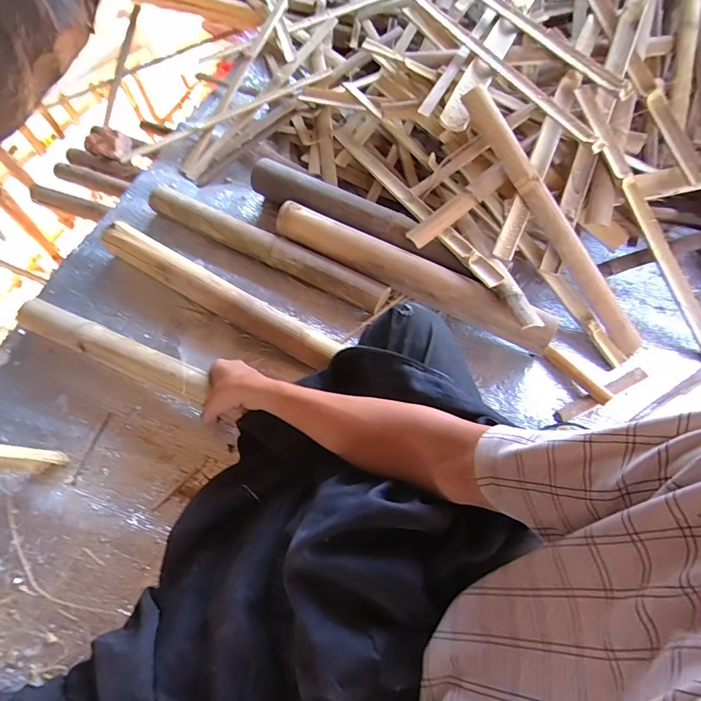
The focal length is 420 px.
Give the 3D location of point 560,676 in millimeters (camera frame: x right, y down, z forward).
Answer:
(145, 224, 289)

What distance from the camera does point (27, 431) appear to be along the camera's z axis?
0.656 meters

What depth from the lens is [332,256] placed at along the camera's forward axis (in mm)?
766

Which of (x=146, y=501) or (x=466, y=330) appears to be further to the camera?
(x=466, y=330)

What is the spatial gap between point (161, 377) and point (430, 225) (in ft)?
1.675

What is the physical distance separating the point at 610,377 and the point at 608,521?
1.682 feet

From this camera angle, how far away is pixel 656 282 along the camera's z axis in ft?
2.618

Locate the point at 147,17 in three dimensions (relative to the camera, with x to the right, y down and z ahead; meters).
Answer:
(-0.902, -1.480, 1.873)

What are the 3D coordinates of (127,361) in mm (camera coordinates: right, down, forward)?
(-346, 17, 653)

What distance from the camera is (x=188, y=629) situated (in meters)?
0.449

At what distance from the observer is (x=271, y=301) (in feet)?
2.526

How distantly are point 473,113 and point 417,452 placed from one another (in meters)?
0.603

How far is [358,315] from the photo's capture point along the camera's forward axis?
29.88 inches

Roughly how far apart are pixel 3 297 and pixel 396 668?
4.988 feet

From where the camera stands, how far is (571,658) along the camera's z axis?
11.25 inches

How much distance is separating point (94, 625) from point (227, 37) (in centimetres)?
194.8

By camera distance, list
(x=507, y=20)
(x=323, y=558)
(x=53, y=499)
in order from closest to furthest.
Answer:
(x=323, y=558), (x=53, y=499), (x=507, y=20)

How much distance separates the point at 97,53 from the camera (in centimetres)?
134.1

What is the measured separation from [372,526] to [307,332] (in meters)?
0.364

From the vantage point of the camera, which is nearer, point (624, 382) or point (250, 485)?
point (250, 485)

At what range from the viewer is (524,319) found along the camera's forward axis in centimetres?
64.0

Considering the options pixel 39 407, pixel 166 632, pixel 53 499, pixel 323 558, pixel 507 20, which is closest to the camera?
pixel 323 558
